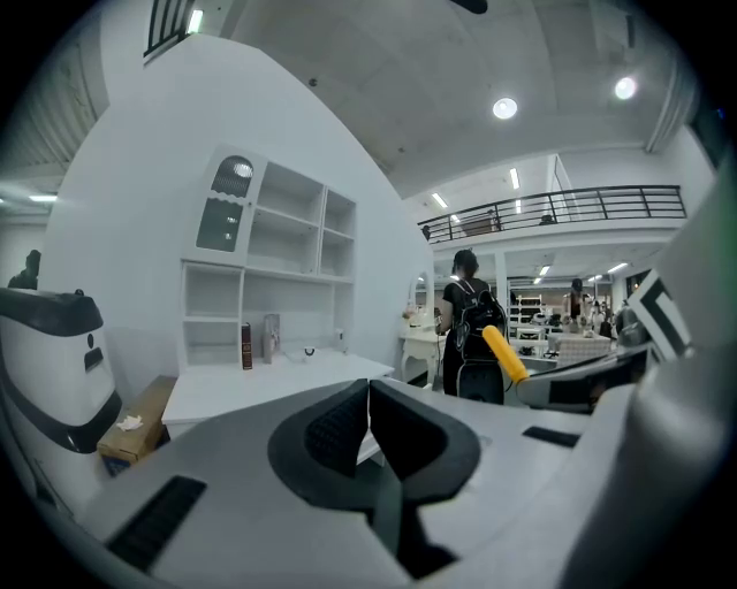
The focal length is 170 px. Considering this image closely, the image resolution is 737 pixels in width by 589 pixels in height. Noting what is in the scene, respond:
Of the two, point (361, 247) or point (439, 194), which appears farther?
point (439, 194)

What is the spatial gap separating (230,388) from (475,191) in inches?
257.88

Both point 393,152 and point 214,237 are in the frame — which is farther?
point 393,152

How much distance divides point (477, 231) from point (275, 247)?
4992mm

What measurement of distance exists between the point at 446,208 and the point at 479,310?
17.751ft

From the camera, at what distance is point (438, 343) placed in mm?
1805

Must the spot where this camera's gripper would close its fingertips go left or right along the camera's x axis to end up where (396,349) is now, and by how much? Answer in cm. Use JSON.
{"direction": "right", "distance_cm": 33.0}

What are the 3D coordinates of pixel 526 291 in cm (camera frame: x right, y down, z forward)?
(406.7, -6.5, 355.9)

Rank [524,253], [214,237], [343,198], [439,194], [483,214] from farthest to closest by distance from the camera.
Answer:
1. [439,194]
2. [483,214]
3. [524,253]
4. [343,198]
5. [214,237]

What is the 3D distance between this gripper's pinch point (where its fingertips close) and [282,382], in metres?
0.76

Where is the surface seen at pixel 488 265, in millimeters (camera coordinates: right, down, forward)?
(3065, -741, 3887)

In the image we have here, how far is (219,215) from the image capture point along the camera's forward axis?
0.63m

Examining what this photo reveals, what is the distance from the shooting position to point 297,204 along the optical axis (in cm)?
116.0

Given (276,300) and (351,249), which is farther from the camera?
(351,249)

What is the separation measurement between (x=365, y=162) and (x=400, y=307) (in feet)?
5.77

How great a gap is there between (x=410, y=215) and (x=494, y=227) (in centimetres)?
309.0

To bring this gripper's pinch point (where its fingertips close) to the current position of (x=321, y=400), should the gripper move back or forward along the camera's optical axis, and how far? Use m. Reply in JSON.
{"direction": "back", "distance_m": 0.031}

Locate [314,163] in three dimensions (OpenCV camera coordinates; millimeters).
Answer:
(-455, -1110, 1239)

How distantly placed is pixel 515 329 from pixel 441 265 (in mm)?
2747

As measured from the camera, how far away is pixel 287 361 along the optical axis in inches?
37.23

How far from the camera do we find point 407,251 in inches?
87.72

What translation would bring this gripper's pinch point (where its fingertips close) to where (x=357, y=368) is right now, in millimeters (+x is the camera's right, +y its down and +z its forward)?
(-69, 365, 816)

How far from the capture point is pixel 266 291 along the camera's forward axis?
1.03 m

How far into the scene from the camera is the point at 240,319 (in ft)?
2.38

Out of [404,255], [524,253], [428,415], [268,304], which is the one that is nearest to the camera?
[428,415]

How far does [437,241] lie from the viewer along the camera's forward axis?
486.9 centimetres

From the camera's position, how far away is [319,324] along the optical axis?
1306 mm
